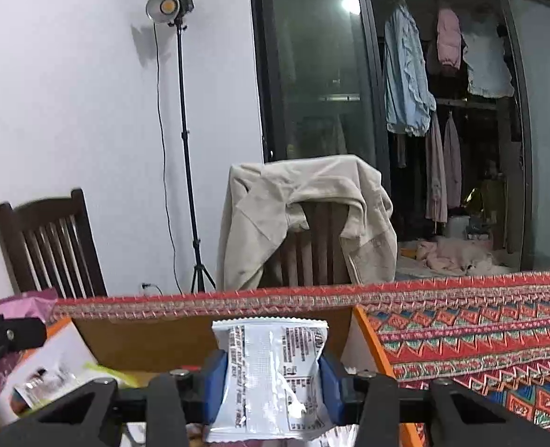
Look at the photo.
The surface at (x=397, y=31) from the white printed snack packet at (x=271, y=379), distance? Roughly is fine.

2724 millimeters

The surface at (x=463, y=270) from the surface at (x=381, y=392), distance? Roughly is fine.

3110 millimeters

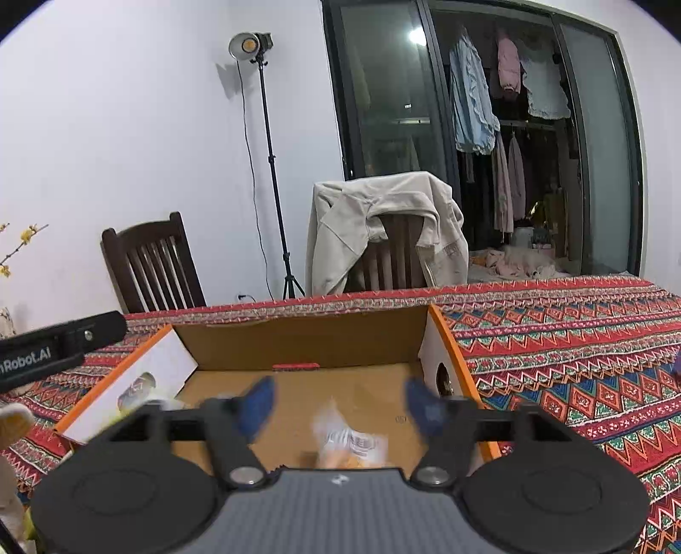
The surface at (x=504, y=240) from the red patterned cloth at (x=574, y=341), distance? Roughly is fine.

3222 millimeters

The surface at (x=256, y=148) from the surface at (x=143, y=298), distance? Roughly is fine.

1130 millimeters

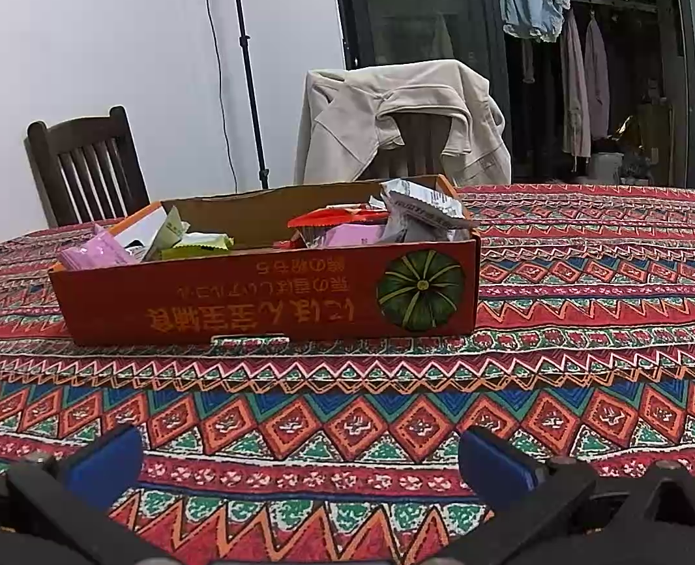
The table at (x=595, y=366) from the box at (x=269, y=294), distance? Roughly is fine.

224 millimeters

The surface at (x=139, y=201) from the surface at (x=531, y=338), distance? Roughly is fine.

1219 millimeters

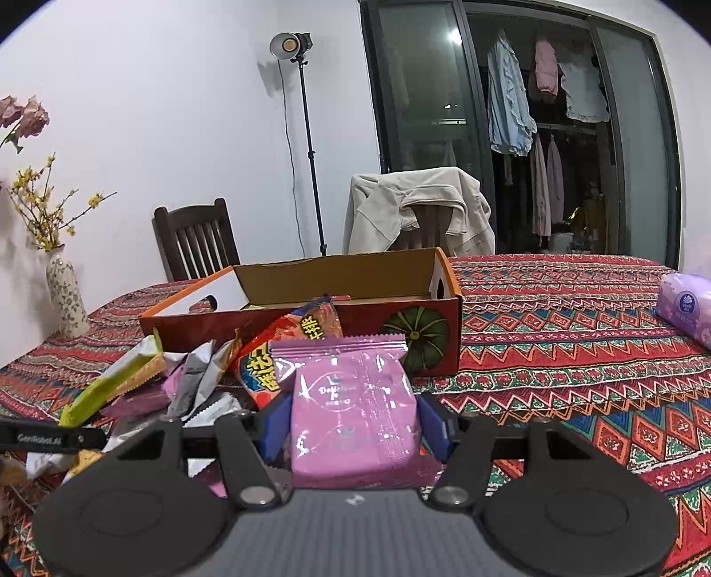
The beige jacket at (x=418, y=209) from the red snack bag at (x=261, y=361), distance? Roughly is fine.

1089 millimeters

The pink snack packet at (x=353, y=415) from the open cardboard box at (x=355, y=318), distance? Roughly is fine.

141 millimeters

